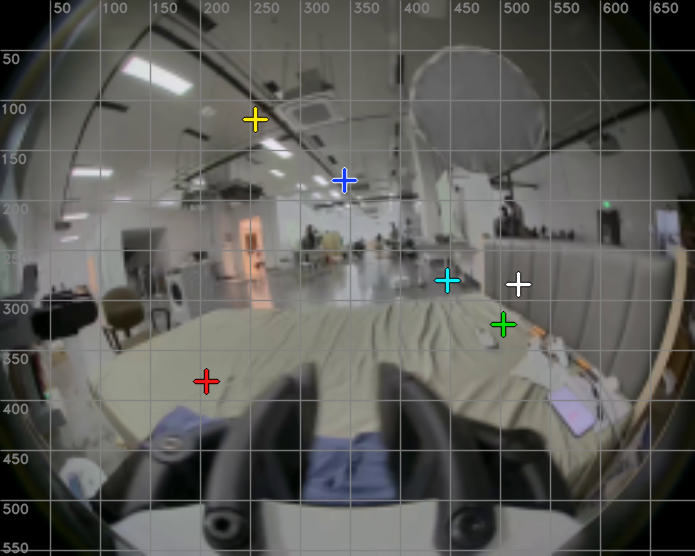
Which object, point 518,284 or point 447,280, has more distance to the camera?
point 447,280
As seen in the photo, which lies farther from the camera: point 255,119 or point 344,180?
point 344,180
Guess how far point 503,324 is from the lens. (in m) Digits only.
0.69
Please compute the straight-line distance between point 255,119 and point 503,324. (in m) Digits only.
7.26
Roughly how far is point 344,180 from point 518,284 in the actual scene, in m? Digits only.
8.52
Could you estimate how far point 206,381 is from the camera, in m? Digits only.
0.52
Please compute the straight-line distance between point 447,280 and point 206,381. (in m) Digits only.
3.91
